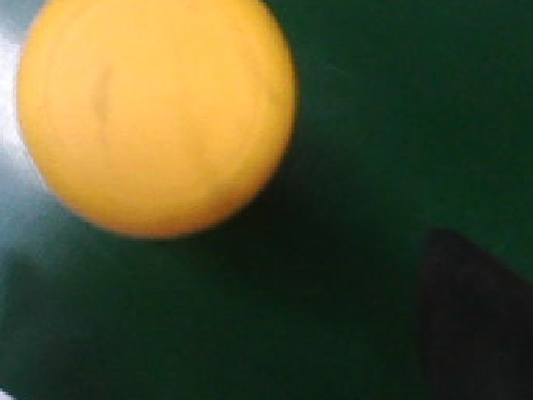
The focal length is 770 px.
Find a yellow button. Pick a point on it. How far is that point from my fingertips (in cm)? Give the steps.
Where the fingertips would meet: pixel (188, 299), depth ≈ 11.7 cm
Yellow button: pixel (158, 91), depth ≈ 10.9 cm
Ahead = object depth - fingertip depth = 10.9 - 11.7 = -0.8 cm
Right of the fingertips ≈ -0.4 cm
Down from the fingertips ≈ -3.1 cm
Distance = √(ahead² + right² + down²) = √((-0.8)² + (-0.4)² + (-3.1)²) = 3.2 cm
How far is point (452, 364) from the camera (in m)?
0.104
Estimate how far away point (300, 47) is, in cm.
17.8
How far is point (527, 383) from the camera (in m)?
0.084
